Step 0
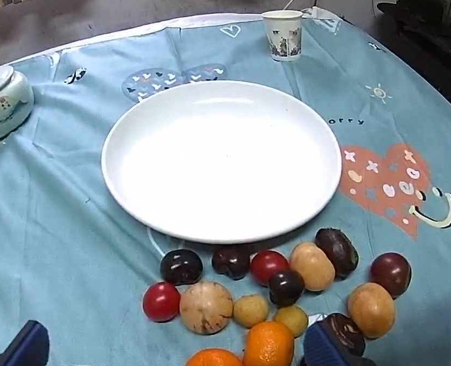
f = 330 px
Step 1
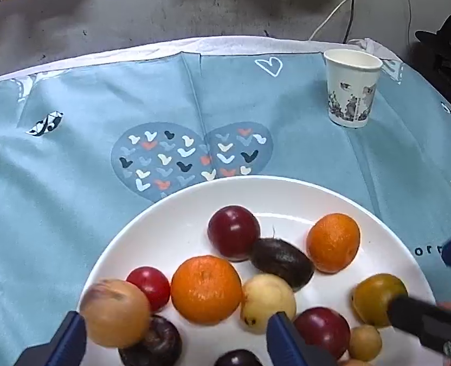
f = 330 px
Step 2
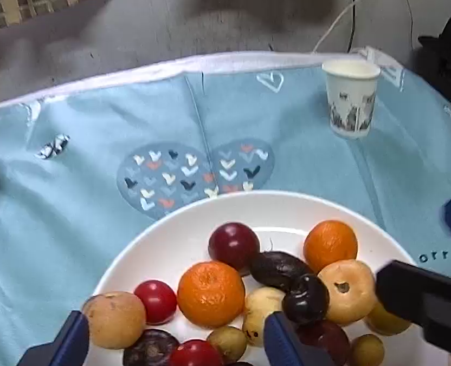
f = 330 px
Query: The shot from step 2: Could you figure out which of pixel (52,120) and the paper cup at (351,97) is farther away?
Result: pixel (52,120)
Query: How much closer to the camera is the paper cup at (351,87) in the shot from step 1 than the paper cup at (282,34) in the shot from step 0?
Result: 0.163 meters
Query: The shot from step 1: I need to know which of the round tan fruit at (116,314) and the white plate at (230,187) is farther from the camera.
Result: the white plate
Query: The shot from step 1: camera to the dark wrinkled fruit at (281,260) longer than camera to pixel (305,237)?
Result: no
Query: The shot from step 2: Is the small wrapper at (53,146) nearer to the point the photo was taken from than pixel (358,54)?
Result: yes
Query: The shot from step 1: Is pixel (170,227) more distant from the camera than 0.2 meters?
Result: yes
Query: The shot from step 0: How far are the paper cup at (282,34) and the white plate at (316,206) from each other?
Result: 0.350 meters
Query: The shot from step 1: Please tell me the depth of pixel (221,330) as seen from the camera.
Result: 0.210 meters
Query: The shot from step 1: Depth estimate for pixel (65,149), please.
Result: 0.326 meters
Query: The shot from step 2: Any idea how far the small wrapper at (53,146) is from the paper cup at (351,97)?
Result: 0.361 meters
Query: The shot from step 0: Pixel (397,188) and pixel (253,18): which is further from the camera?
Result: pixel (253,18)
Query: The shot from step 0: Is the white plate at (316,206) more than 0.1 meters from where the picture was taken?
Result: yes
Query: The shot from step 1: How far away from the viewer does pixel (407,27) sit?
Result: 1.039 meters
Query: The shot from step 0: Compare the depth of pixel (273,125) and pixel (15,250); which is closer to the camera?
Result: pixel (15,250)
